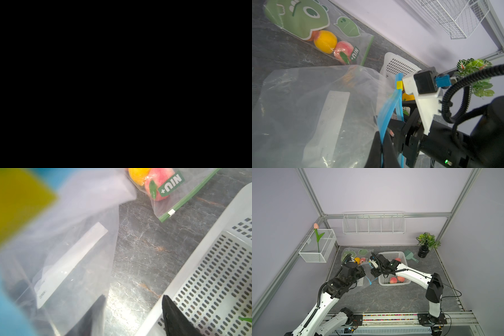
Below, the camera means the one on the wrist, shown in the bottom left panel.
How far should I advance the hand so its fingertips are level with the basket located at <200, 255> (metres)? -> 0.066
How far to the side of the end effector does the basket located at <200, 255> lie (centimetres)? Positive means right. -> +10.1
